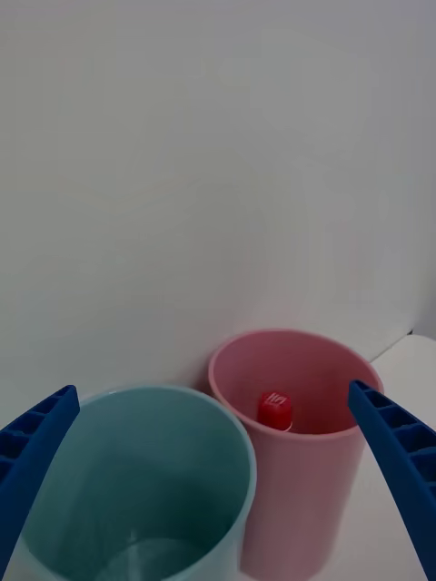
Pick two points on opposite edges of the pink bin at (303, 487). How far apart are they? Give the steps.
Actual size ≈ 25.2 cm
Edges: (286, 330), (326, 560)
Size in pixels = √((326 − 286)² + (560 − 330)²) = 233 px
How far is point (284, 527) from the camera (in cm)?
32.7
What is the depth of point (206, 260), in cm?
34.1
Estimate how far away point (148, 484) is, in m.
0.343
